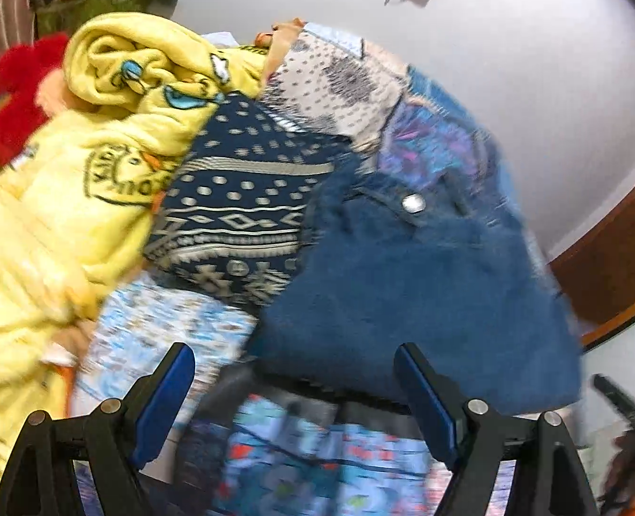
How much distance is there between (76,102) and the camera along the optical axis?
215 mm

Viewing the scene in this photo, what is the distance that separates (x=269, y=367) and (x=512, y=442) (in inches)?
6.19

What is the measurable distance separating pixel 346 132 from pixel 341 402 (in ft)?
1.32

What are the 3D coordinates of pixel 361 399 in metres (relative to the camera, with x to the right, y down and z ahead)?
(0.035, 0.106, 0.200)

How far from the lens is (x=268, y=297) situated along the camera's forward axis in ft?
0.75

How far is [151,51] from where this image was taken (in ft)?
0.72

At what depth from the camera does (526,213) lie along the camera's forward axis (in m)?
1.66

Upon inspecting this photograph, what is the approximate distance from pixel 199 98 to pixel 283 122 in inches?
6.34

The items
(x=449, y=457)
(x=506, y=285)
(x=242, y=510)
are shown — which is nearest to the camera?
(x=449, y=457)

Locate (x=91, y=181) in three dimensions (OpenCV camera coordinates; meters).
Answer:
(-0.197, -0.071, 0.194)

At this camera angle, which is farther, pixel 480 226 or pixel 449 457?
pixel 480 226

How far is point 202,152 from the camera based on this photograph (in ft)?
0.80

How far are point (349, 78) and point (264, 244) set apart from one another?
38.2cm

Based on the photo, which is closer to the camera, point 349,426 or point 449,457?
point 449,457

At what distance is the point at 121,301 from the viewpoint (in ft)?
0.61

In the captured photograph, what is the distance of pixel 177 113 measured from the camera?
0.24 metres

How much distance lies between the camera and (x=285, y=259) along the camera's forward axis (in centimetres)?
24.8

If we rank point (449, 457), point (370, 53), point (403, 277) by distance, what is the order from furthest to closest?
point (370, 53), point (403, 277), point (449, 457)

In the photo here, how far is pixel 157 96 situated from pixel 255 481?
0.35 meters

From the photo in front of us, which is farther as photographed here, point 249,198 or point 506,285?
point 506,285

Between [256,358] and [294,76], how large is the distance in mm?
403

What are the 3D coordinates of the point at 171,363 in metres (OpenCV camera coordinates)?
(-0.049, 0.036, 0.086)

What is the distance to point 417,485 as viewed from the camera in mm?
157
